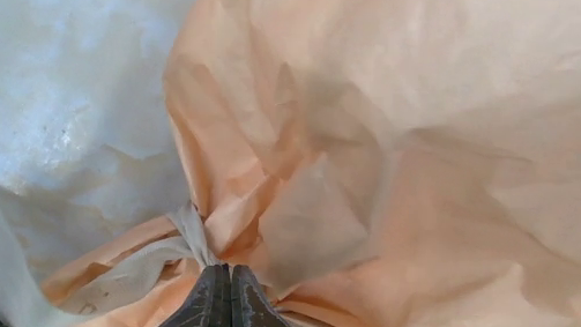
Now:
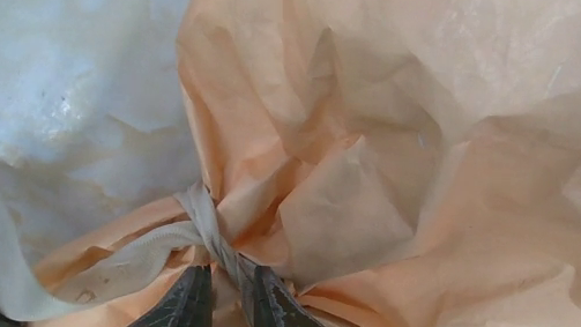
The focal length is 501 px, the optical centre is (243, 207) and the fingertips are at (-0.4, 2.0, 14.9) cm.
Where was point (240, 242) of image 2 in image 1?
[226, 254]
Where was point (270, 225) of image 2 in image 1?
[255, 238]
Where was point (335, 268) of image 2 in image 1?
[307, 272]
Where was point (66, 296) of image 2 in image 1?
[71, 309]
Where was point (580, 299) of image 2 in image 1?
[529, 294]
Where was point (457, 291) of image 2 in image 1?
[423, 292]
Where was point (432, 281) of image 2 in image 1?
[401, 284]
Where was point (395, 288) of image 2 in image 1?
[369, 292]
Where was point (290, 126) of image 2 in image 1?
[265, 147]
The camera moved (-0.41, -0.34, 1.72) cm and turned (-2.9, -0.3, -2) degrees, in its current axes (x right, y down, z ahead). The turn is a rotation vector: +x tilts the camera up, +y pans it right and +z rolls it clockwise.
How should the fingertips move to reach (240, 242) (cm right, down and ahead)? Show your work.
Match in image 1: (226, 254)
Lens distortion: small
Corrected for the turn = (226, 254) rotated by (2.9, 0.3, 2) degrees = (227, 228)
Shift in y = 228 - 242 = -14 px
Pixels from centre = 228 - 207 = 21 px
Depth = (focal length * move down - pixels from centre * move ahead) / shift = (501 * (-0.34) - 21 * 1.72) / (-14) = (-170.34 - 36.12) / (-14) = -206.46 / (-14) = 14.7 cm
Right of the camera = (x - centre x) * depth / focal length = (240 - 243) * 14.7 / 501 = -0.1 cm
Down from the camera = (y - centre y) * depth / focal length = (242 - 207) * 14.7 / 501 = 1.0 cm
Offset = (right, down, depth) - fingertips = (-0.1, 1.0, 14.7) - (-0.4, 2.0, 14.9) = (0.3, -1.0, -0.2) cm
Between the fingers? maybe
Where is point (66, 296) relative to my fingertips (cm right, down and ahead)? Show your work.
Match in image 1: (71, 309)
Lens distortion: small
Corrected for the turn = (71, 309) rotated by (2.9, 0.3, 2) degrees = (72, 277)
Shift in y = 277 - 296 = -19 px
Pixels from centre = 277 - 207 = 70 px
Depth = (focal length * move down - pixels from centre * move ahead) / shift = (501 * (-0.34) - 70 * 1.72) / (-19) = (-170.34 - 120.4) / (-19) = -290.74 / (-19) = 15.3 cm
Right of the camera = (x - centre x) * depth / focal length = (66 - 243) * 15.3 / 501 = -5.4 cm
Down from the camera = (y - centre y) * depth / focal length = (296 - 207) * 15.3 / 501 = 2.7 cm
Offset = (right, down, depth) - fingertips = (-5.4, 2.7, 15.3) - (-0.4, 2.0, 14.9) = (-5.0, 0.7, 0.4) cm
Between the fingers? no
